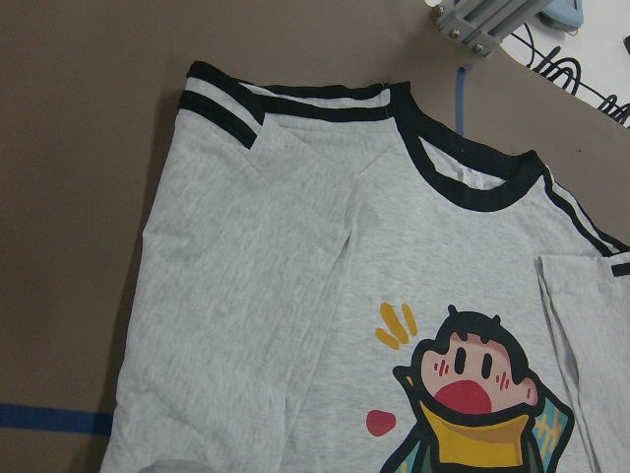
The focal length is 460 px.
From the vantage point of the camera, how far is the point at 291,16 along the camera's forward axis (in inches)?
14.41

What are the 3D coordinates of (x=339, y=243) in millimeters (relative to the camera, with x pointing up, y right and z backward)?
(-3, 17, -322)

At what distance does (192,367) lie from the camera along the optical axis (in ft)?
0.80

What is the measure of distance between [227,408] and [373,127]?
0.24 m

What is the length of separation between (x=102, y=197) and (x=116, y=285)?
0.05 meters

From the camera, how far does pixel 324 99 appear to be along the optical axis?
0.35 metres

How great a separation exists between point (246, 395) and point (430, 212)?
0.21 metres

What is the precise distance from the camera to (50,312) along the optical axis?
9.02 inches

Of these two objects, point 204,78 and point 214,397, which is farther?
point 204,78

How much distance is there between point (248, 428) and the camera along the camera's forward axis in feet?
0.81

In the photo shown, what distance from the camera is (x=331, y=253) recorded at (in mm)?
317

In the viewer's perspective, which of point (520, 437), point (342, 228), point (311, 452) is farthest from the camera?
point (520, 437)

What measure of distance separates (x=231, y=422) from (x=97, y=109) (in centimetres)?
19.4

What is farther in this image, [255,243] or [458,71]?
[458,71]

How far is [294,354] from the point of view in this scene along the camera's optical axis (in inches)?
11.04

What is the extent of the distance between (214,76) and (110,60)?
63mm

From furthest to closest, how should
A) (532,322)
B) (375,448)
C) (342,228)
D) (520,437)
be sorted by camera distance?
1. (532,322)
2. (520,437)
3. (342,228)
4. (375,448)

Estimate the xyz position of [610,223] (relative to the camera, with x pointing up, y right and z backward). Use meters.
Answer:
(0.018, 0.333, -0.515)

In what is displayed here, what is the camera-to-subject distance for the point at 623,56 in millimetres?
919

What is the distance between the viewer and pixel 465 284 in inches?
14.69

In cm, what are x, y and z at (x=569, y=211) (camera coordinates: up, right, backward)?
(2.8, 25.8, -46.5)

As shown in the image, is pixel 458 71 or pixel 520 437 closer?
pixel 520 437

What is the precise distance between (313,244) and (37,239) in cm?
16.1
